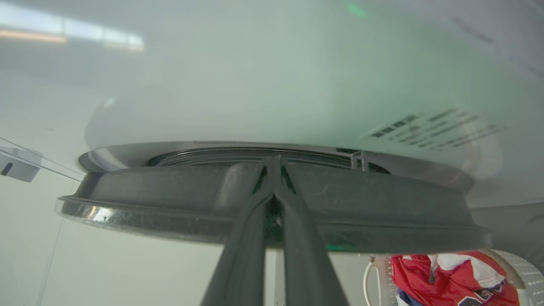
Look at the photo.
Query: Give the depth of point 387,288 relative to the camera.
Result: 51.1 cm
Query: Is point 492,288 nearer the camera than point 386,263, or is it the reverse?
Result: Point 492,288
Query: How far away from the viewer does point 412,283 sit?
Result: 44.4 cm
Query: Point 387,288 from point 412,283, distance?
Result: 8.9 cm
